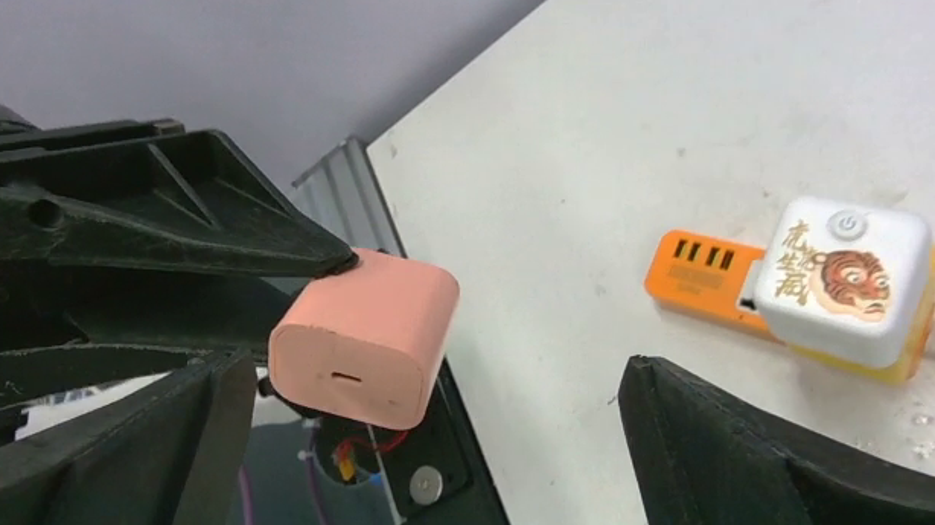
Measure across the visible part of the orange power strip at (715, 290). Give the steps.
Real size ≈ 5.3 cm
Edge pixels: (707, 318), (731, 241)
Size in the image = √((731 − 707)² + (318 − 241)²) = 81 px
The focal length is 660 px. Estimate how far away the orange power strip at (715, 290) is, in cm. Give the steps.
Depth = focal length × real size ÷ size in the image = 660 × 5.3 ÷ 81 = 43.2 cm
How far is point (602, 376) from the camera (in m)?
0.473
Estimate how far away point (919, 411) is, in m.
0.365
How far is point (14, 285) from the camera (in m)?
0.195
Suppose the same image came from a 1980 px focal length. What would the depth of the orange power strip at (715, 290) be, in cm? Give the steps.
Depth = focal length × real size ÷ size in the image = 1980 × 5.3 ÷ 81 = 129.6 cm
